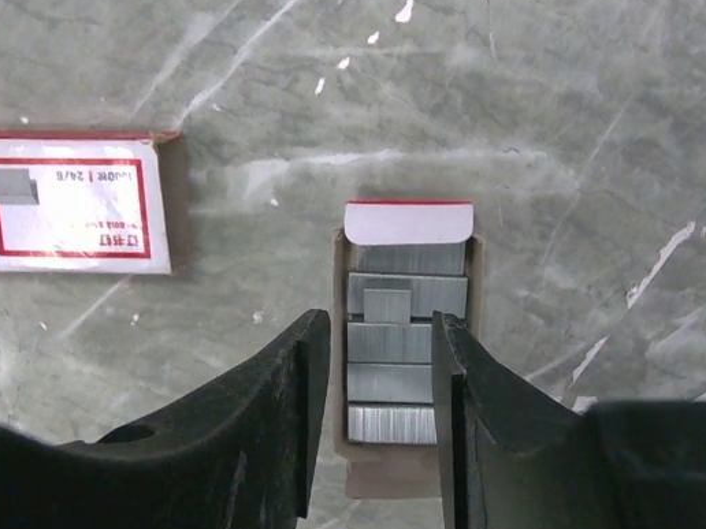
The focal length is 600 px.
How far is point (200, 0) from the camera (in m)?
0.160
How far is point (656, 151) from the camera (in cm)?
16.7
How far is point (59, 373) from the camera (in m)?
0.187
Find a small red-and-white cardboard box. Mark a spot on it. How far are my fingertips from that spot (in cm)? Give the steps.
Where the fingertips would meet: pixel (379, 326), depth ≈ 14.9 cm
Small red-and-white cardboard box: pixel (34, 200), depth ≈ 15.8 cm
Ahead = object depth - fingertip depth = 15.8 - 14.9 = 0.9 cm
Right of the fingertips ≈ -9.3 cm
Down from the fingertips ≈ -3.2 cm
Total distance = sqrt(ahead^2 + right^2 + down^2) = sqrt(0.9^2 + (-9.3)^2 + (-3.2)^2) = 9.9 cm
